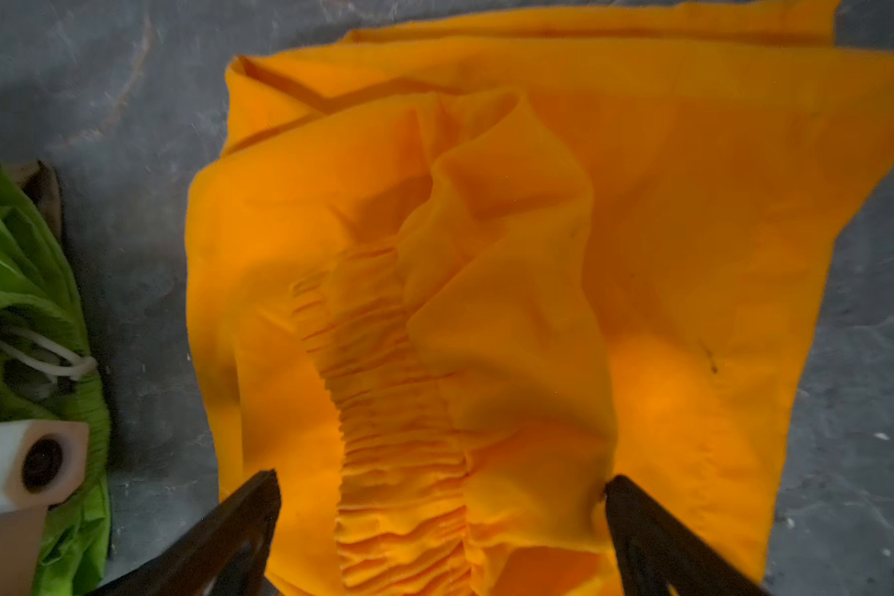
For the fingers to line up with the drawstring near (x=83, y=363), the hand should shift 8.8in to the left.
The forward distance from the fingertips along the approach axis to the drawstring near (x=83, y=363) is 4.4in.
